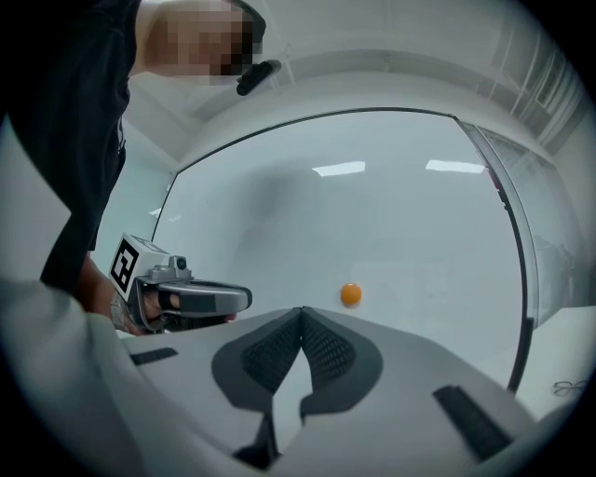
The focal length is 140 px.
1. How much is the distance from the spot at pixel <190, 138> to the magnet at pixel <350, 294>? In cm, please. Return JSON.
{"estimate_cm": 297.5}
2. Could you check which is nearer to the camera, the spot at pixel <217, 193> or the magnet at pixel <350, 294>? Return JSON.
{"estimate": "magnet at pixel <350, 294>"}
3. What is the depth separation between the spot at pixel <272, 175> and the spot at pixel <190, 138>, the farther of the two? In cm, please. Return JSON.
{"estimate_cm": 137.7}
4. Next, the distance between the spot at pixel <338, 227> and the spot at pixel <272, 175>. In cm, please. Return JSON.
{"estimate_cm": 20.7}
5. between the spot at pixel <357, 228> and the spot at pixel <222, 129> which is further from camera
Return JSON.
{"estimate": "spot at pixel <222, 129>"}
